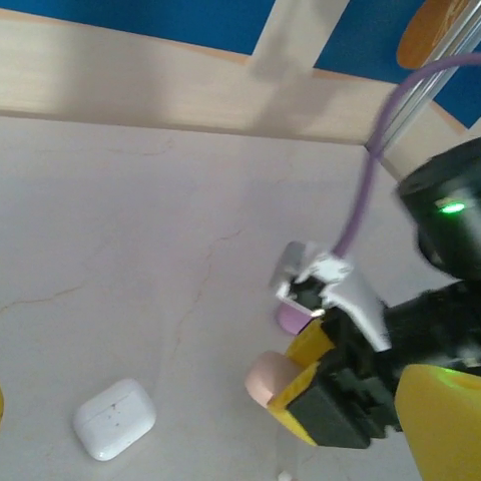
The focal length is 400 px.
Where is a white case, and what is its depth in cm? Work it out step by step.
Pixel: (113, 418)
Opposite edges: (81, 442), (149, 397)
Span in the image = √((149 - 81)² + (442 - 397)²) = 82 px
Actual span ≈ 5.8 cm
Depth = focal length · actual span / span in the image = 400 · 5.8 / 82 = 28.3 cm
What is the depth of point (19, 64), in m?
0.491
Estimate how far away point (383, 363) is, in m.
0.241
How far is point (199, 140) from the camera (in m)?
0.629
